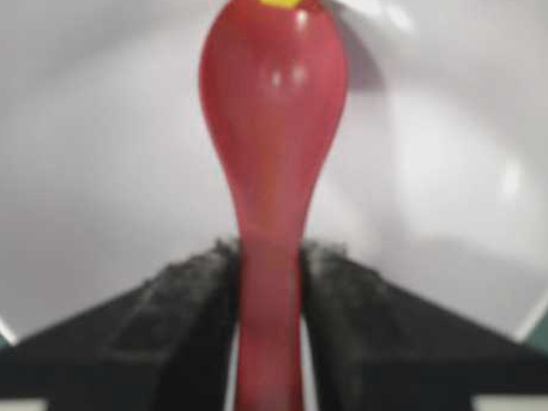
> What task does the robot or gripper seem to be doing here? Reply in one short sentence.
It seems to be using a spoon in a bowl, perhaps to scoop something yellow.
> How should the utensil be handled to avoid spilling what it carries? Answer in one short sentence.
Hold it firmly by the handle and keep its head level while moving it slowly.
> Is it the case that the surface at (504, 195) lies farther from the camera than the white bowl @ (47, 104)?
no
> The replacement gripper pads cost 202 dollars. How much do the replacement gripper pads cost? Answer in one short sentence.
The replacement gripper pads cost 202 dollars.
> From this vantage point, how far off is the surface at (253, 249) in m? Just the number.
0.164
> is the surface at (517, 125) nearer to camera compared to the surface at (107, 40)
yes
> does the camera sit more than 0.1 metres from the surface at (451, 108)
yes
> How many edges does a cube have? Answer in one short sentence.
A cube has 12 edges.
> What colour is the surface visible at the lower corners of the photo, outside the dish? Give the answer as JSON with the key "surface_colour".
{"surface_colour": "dark green"}
